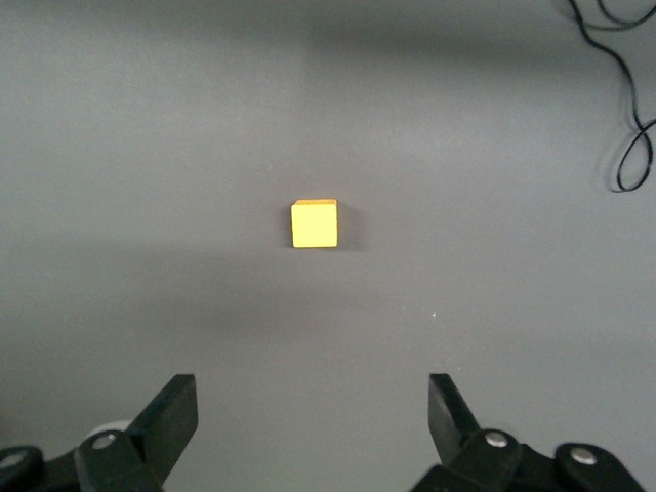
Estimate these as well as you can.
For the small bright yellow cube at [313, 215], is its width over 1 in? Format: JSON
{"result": true}
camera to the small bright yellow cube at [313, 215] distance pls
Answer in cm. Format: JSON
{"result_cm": 43.6}
